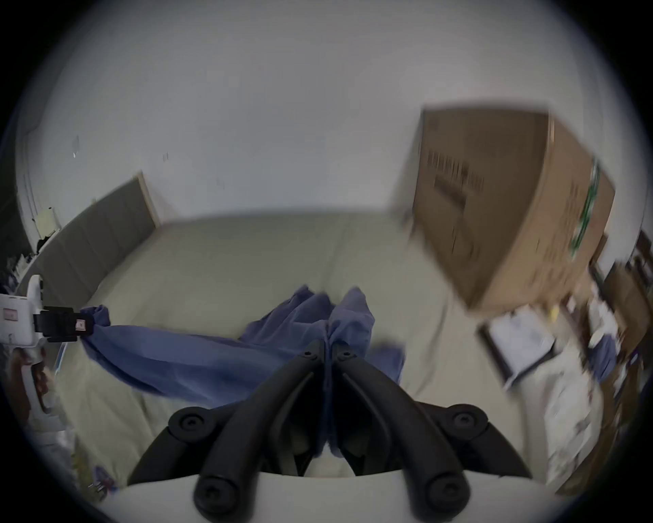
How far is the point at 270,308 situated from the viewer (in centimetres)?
41.1

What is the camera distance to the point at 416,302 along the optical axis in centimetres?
41.2

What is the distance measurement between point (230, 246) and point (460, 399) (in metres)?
0.756

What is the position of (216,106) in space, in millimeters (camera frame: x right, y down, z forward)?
(-471, -667, 562)

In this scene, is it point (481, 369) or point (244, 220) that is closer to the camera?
point (481, 369)

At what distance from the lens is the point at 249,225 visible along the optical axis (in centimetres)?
74.4

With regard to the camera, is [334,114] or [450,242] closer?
[450,242]

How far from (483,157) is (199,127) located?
1.051 meters

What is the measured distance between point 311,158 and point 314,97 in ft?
0.852

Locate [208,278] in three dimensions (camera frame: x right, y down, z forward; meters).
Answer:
(-0.341, 0.048, 0.494)

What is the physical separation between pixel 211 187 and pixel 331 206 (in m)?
0.607

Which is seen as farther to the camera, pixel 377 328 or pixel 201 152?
pixel 201 152

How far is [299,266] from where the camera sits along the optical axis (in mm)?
525

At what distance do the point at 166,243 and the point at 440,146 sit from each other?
3.802 ft

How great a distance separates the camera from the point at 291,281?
1.569 ft

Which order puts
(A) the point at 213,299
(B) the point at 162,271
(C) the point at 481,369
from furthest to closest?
(B) the point at 162,271, (A) the point at 213,299, (C) the point at 481,369

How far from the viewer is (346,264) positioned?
20.76 inches

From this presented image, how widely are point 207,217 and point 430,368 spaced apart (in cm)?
107.7

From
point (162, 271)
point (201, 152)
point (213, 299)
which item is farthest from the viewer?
point (201, 152)

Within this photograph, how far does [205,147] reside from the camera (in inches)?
26.73

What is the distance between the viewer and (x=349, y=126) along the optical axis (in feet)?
2.100

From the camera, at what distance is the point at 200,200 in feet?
2.802

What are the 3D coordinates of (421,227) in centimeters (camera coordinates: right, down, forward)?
(37.4, -13.4, 69.1)
